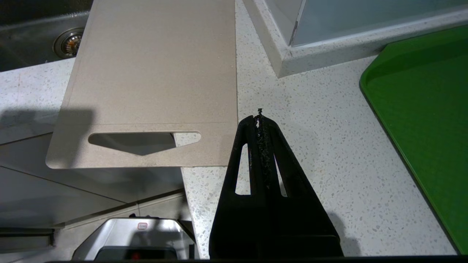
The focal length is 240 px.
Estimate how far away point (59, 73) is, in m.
0.37
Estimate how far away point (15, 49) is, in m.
0.64
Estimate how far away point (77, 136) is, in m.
0.32
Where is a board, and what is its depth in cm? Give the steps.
Position in the image: (157, 72)
Edge pixels: (68, 84), (236, 84)
Apparent span = 236 − 68 = 168 px
True span ≈ 25.1 cm
Depth = focal length × true span / apparent span = 240 × 25.1 / 168 = 35.9 cm
